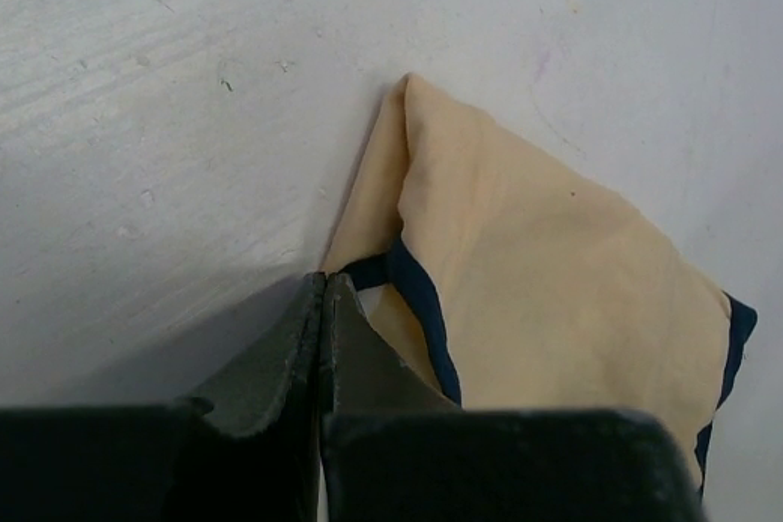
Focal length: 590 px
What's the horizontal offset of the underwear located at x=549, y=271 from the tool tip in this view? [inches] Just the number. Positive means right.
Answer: +2.7
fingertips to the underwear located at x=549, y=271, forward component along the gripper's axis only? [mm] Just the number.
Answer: 25
